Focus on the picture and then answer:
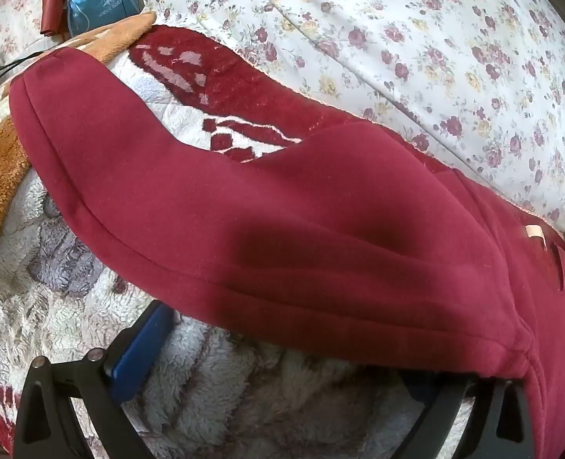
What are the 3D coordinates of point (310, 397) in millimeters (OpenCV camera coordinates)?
(11, 61, 72)

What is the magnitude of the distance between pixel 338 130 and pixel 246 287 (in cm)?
9.6

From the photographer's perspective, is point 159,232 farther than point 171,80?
No

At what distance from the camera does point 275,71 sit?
273 mm

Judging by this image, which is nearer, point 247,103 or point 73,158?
point 73,158

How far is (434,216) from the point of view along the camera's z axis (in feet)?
0.31

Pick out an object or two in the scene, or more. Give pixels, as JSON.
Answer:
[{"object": "blue bag", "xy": [96, 6]}]

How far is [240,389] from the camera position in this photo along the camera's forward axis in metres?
0.08

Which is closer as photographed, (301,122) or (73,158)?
(73,158)

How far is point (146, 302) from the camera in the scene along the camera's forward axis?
0.335ft

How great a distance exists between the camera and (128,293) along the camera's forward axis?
0.10m

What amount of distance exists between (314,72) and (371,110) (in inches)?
3.45

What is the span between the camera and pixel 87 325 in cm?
9.1

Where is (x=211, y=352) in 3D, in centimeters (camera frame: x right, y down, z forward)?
(-3.0, 5.2, 8.9)

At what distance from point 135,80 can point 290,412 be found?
0.26 metres

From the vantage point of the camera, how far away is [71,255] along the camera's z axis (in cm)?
11.4

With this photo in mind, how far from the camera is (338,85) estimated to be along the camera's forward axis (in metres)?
0.26

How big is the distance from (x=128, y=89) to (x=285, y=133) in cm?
15.6
